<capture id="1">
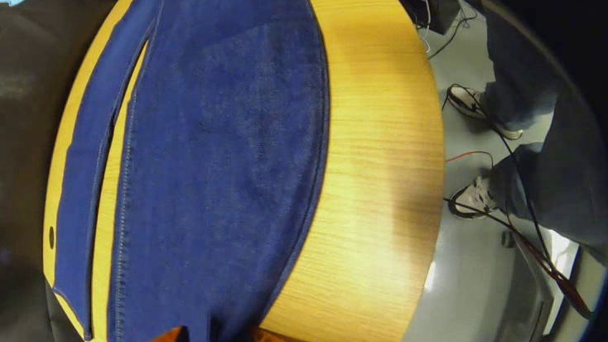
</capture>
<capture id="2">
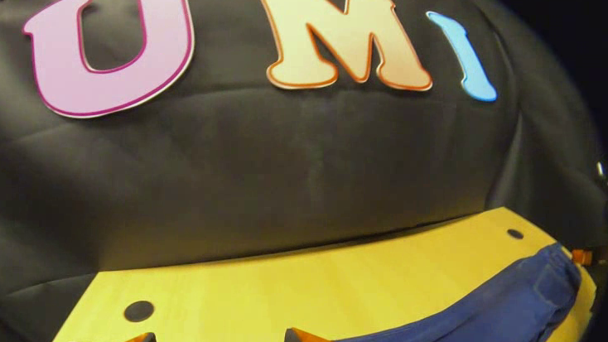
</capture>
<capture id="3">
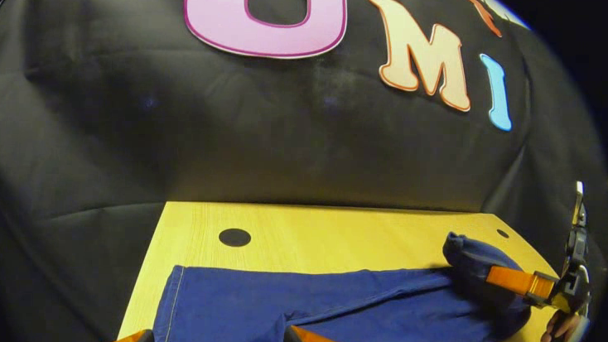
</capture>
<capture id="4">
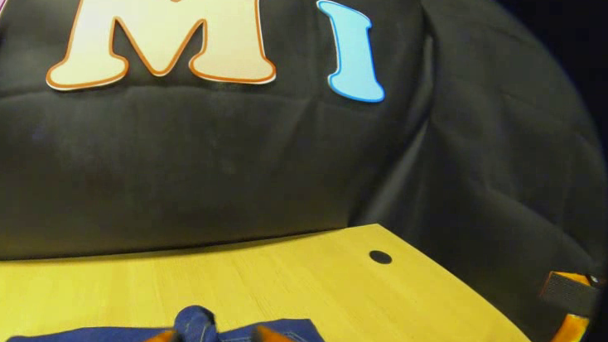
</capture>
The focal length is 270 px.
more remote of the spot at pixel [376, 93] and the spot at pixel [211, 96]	The spot at pixel [376, 93].
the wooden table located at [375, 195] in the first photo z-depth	4.2in.
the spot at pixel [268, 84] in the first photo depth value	5.5in.
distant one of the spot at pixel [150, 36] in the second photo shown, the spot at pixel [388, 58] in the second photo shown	The spot at pixel [388, 58] in the second photo shown.
